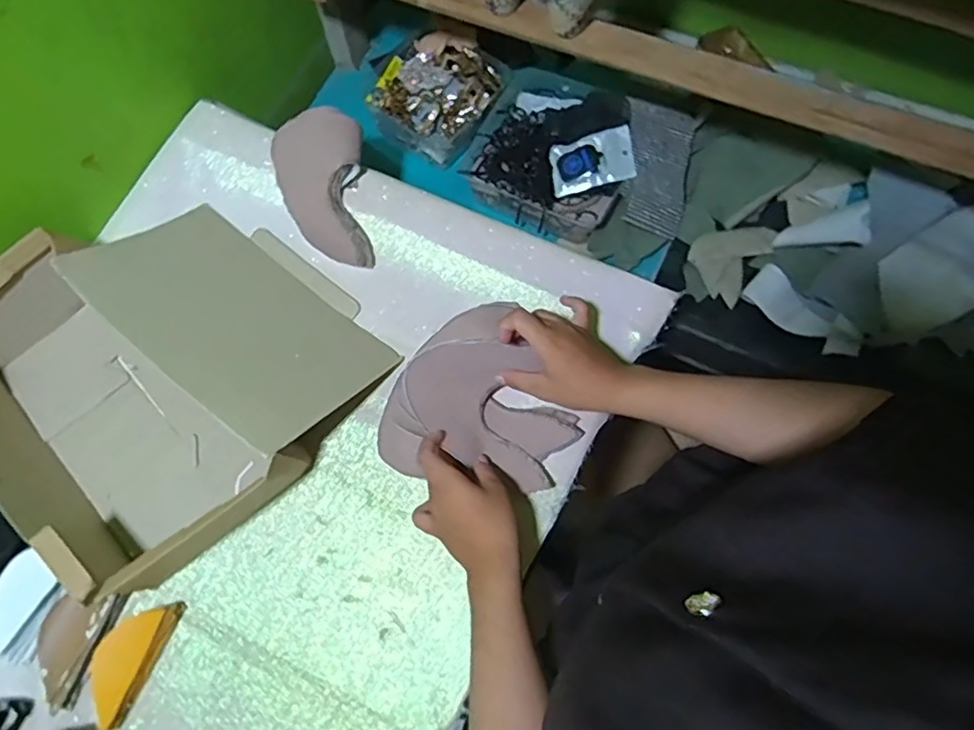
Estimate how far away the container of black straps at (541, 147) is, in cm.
80.6
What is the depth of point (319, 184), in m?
0.664
